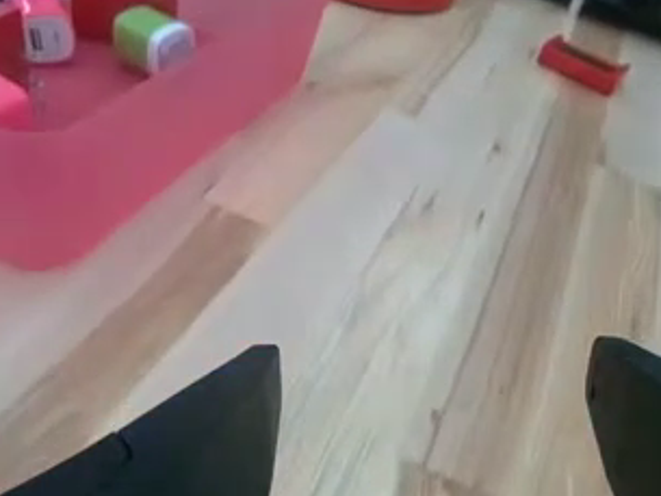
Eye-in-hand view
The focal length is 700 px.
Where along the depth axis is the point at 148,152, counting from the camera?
Somewhere near 29.8 centimeters.
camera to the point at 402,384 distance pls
About 26.7 centimeters.
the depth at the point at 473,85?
The depth is 48.8 centimeters.
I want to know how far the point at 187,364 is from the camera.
Roughly 25.7 centimeters.
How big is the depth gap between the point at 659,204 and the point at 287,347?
About 13.6 centimeters.
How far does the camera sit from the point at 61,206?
Roughly 25.7 centimeters.
